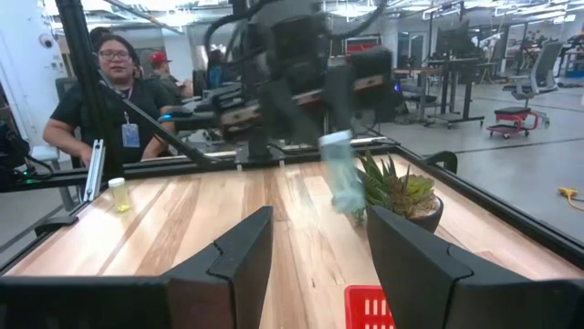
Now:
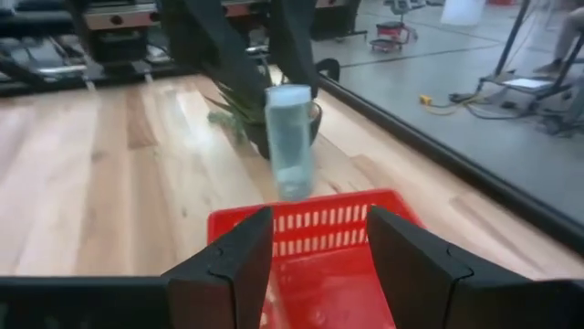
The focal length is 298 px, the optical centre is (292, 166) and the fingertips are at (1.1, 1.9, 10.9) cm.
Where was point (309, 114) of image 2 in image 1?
[429, 206]
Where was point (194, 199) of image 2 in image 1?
[322, 273]
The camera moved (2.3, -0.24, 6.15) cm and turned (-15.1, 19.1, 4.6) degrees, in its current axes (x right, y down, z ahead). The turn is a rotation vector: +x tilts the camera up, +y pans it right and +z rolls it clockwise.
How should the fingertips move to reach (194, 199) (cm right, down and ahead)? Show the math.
Same point in image 1: (322, 273)
Lens distortion: small
With the camera's turn undone = (322, 273) rotated by (15.1, -19.1, -4.6) degrees = (227, 192)
Shift in x = 227 - 194 = 33 px
Pixels from centre = 227 - 292 = -65 px
Depth = (focal length * move right - pixels from centre * move ahead) / shift = (298 * 2.3 - (-65) * 6.15) / 33 = (685.4 - (-399.75)) / 33 = 1085.15 / 33 = 32.9 cm
Right of the camera = (x - centre x) * depth / focal length = (194 - 292) * 32.9 / 298 = -10.8 cm
Down from the camera = (y - centre y) * depth / focal length = (199 - 166) * 32.9 / 298 = 3.6 cm
From the fingertips = (right, down, depth) - fingertips = (-10.8, 3.6, 32.9) - (1.1, 1.9, 10.9) = (-11.9, 1.7, 22.0) cm
Between the fingers? no
